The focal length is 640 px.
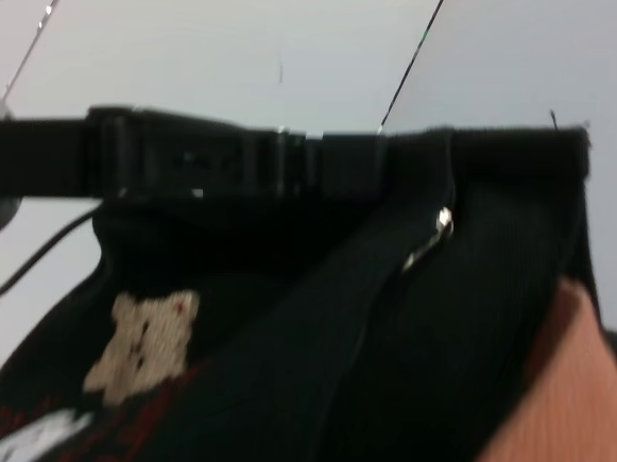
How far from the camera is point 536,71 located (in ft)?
2.263

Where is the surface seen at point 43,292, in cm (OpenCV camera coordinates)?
(-26.6, 6.2, 65.8)

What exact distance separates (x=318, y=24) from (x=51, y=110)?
0.316m

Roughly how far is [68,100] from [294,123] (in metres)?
0.255

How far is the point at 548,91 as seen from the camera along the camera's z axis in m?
0.666

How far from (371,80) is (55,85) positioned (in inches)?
14.80

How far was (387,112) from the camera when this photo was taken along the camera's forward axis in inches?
32.84

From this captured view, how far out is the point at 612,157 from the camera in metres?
0.582

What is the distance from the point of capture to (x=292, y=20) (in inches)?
29.21

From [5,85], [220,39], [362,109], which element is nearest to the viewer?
[5,85]

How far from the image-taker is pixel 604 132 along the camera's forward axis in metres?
0.599

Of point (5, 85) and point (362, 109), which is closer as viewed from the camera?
point (5, 85)

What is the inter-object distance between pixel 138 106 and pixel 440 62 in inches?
14.83

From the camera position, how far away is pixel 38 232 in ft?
2.107

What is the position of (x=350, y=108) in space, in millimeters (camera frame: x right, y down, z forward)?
(53, -153, 808)

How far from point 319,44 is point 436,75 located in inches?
6.05

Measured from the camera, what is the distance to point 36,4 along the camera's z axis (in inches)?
23.61

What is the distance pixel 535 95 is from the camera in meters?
0.676

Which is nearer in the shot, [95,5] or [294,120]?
[95,5]

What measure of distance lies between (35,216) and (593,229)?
1.709ft

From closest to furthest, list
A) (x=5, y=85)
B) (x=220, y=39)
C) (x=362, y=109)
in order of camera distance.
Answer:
1. (x=5, y=85)
2. (x=220, y=39)
3. (x=362, y=109)

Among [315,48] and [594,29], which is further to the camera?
[315,48]

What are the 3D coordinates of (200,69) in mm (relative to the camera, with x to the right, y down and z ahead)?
(-115, -172, 694)
